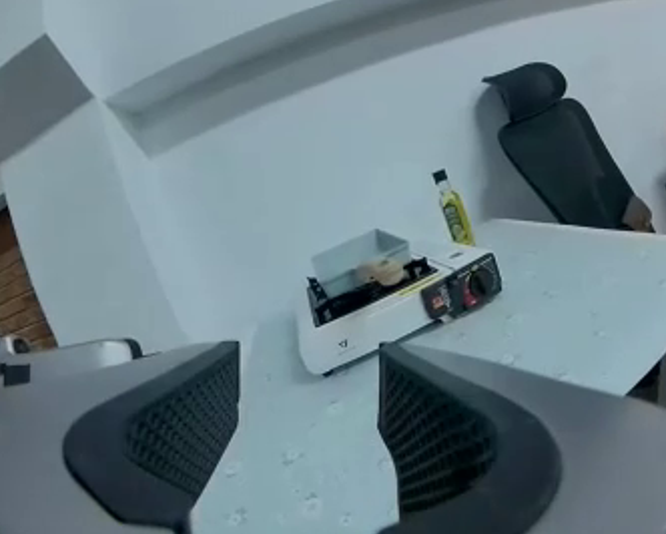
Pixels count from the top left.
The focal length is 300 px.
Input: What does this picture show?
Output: A robot gripper faces a pale table holding a white portable gas stove and a bottle of yellow liquid, with a black office chair behind it.
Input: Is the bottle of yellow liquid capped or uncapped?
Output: Capped
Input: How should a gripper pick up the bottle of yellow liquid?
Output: Gently around its body, without tipping it
Input: Who is nearer to the camera, the stove at 360,324 or the spot at 305,141?
Output: The stove at 360,324
Input: Tell me how far into the scene the spot at 45,310 sits, measured from the camera.
Output: 24.9 inches
